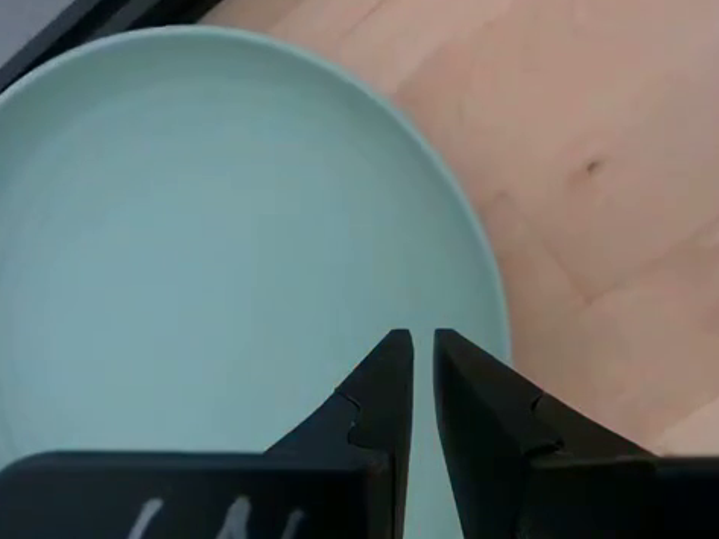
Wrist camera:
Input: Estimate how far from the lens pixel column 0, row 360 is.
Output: 18.7cm
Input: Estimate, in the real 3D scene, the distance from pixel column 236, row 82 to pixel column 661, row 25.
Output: 13.6cm
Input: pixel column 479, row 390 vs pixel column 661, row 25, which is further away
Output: pixel column 661, row 25
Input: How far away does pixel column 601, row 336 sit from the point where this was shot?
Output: 15.8cm
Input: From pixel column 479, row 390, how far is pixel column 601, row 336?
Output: 10.3cm
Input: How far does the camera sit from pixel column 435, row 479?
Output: 16.4cm
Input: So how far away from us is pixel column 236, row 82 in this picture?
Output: 15.7cm
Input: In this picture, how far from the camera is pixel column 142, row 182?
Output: 17.3cm
